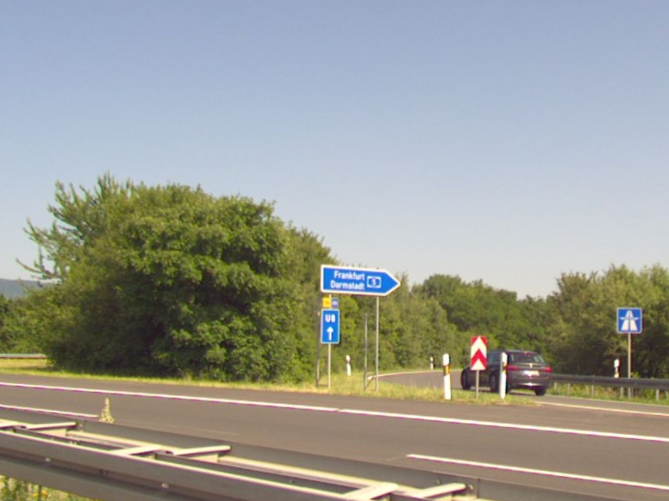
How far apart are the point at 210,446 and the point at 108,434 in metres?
2.58

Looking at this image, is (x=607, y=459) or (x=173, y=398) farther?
(x=173, y=398)

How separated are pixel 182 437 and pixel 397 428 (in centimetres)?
353

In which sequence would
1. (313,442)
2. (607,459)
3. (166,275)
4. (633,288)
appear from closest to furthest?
1. (607,459)
2. (313,442)
3. (166,275)
4. (633,288)

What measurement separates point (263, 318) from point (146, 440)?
57.1 feet

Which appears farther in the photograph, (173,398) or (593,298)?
(593,298)

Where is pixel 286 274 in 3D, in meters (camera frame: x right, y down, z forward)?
(-1.81, 0.91, 33.36)

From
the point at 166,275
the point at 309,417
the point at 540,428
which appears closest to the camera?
the point at 540,428

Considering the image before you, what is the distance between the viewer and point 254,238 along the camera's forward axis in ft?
99.0

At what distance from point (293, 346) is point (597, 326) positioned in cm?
1395

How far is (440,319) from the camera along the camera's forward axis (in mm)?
77382

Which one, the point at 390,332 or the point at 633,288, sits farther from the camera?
the point at 390,332

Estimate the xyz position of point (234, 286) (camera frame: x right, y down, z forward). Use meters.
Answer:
(-3.33, 1.19, 28.96)

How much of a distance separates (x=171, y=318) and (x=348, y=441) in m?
19.8

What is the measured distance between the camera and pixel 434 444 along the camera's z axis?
1218 centimetres

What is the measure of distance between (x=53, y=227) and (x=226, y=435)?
37451mm

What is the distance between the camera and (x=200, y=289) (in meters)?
31.2

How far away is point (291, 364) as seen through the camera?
32983 millimetres

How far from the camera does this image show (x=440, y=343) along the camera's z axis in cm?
7568

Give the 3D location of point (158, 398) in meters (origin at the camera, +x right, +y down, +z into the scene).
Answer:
(-4.34, 3.57, 21.43)

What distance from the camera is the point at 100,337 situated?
3552cm

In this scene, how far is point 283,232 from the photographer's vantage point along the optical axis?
31402 millimetres

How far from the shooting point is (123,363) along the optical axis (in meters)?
33.1
